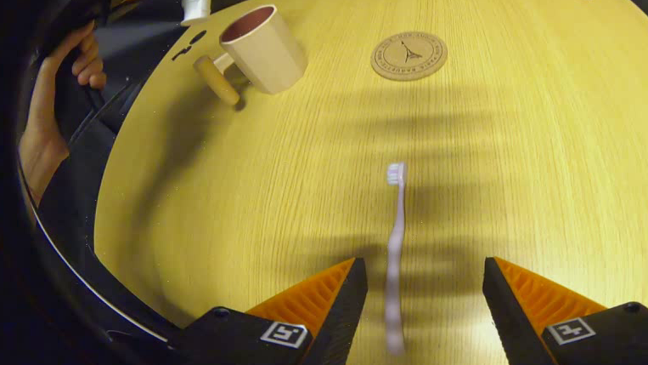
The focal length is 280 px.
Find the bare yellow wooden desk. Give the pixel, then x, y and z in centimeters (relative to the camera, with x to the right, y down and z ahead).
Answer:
(589, 156), at (22.1, -1.7, 14.8)

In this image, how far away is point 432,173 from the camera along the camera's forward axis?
8.34 inches

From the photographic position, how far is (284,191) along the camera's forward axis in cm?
27.0

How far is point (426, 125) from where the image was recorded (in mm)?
230

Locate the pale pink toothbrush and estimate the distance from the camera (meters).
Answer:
[395,258], 0.201 meters

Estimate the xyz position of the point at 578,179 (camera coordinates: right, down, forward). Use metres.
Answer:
(0.201, 0.006, 0.149)

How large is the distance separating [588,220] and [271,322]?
0.23 m

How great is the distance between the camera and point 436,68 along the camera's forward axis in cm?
24.8

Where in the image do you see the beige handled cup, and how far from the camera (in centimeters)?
(260, 49), 26.4 centimeters

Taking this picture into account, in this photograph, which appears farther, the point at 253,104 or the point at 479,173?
the point at 253,104

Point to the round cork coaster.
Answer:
(408, 55)

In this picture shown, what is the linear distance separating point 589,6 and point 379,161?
0.44m

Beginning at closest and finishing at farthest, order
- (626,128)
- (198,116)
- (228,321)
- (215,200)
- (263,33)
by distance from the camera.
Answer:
(228,321)
(626,128)
(263,33)
(215,200)
(198,116)

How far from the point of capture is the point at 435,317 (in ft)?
0.57

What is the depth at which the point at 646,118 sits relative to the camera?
117 millimetres

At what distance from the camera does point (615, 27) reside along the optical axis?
0.486 feet

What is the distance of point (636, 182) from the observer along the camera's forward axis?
0.12 m

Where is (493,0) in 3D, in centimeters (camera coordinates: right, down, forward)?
(22.3, -29.9, 25.2)

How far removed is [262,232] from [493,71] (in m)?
0.30

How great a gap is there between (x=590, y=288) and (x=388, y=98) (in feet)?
0.91

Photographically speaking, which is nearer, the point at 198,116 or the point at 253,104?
the point at 253,104
